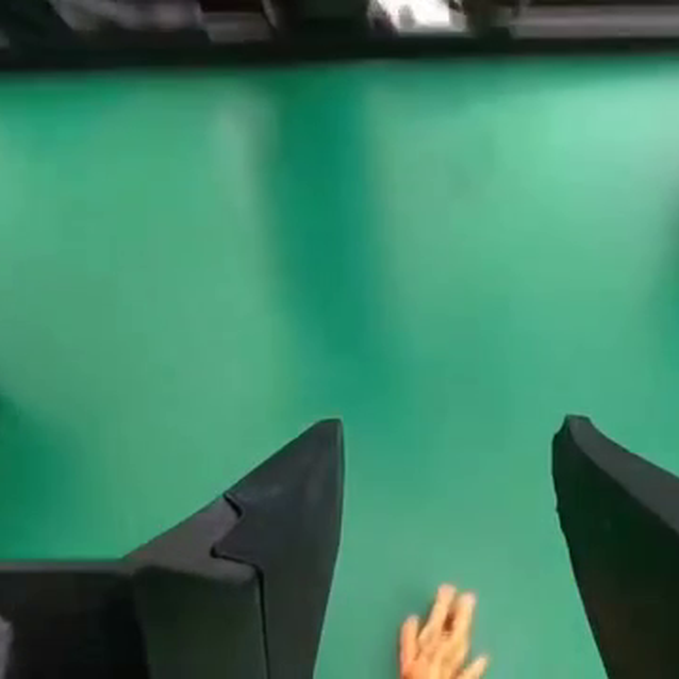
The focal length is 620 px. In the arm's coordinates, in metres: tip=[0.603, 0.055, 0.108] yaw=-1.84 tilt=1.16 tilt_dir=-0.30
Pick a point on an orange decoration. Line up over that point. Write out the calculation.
Orange decoration: pixel (440, 640)
Spot straight below the gripper: (421, 607)
Offset right in the picture: about 0.005 m
Offset up in the picture: about -0.008 m
Picture right, in the arm's axes = (cos(yaw), sin(yaw)) = (cos(-1.84), sin(-1.84)) = (-0.266, -0.964)
Picture up, in the arm's axes = (-sin(yaw), cos(yaw)) = (0.964, -0.266)
Move = offset right * picture right + offset up * picture up = 0.005 * (-0.266, -0.964) + (-0.008) * (0.964, -0.266) = (-0.009, -0.003) m
Goal = tip + move = (0.603, 0.055) + (-0.009, -0.003) = (0.594, 0.052) m
Length of the move = sqrt((-0.009)^2 + (-0.003)^2) = 0.009 m
Lined up before moving (within 0.02 m)? 0.009 < 0.02, so yes
